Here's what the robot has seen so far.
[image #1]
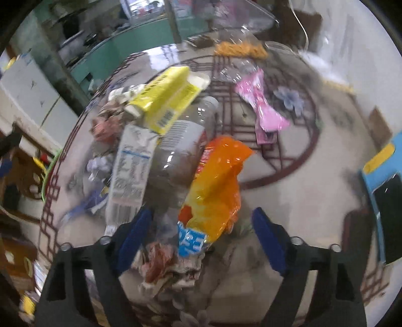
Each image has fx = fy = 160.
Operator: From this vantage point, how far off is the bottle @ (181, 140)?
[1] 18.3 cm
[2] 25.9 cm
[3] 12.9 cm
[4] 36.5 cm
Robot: [1]
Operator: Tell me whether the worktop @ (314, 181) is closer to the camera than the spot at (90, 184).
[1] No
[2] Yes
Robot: [2]
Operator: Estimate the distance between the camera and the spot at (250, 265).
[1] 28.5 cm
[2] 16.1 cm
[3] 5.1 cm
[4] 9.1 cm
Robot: [2]
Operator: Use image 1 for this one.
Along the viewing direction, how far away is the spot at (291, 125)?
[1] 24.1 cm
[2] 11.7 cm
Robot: [1]
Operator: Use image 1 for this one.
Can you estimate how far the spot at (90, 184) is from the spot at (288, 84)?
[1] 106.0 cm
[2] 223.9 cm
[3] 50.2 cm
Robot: [3]
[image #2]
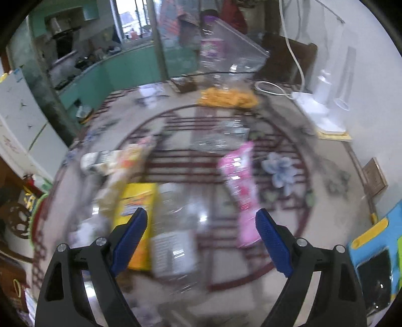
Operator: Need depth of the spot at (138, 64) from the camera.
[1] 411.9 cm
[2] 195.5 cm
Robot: [2]
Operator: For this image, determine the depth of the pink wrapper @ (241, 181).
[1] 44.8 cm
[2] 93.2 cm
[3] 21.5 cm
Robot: [3]
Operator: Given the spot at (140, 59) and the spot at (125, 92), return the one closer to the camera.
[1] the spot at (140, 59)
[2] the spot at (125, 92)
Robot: [2]
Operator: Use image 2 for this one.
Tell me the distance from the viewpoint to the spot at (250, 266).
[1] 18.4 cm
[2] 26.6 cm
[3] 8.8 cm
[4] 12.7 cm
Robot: [1]
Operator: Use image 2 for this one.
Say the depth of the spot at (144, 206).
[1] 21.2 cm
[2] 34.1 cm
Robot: [1]
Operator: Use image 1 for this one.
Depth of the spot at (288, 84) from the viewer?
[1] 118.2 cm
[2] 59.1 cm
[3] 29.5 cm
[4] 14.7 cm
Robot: [3]
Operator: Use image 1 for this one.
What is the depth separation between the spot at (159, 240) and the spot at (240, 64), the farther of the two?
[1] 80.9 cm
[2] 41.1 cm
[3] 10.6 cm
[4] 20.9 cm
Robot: [3]
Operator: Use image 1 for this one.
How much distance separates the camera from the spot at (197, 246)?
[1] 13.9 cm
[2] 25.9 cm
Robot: [1]
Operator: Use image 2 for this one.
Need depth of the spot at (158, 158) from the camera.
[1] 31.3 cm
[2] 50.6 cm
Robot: [1]
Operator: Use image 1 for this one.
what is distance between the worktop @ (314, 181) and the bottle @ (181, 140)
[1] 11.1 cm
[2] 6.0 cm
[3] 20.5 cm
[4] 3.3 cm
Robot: [3]
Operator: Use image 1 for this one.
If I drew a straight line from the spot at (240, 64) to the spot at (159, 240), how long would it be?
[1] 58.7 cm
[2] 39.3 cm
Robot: [2]
